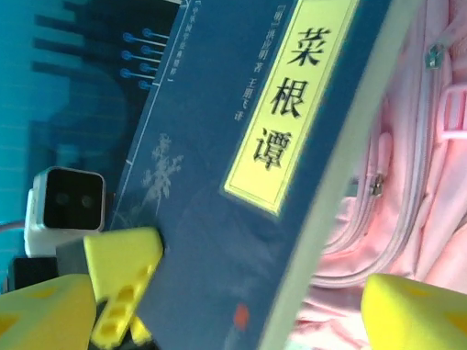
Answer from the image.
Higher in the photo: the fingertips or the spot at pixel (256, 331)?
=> The fingertips.
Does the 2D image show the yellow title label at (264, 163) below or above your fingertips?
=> Above.
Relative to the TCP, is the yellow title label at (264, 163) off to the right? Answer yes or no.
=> Yes.
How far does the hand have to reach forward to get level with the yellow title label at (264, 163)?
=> About 5.9cm.
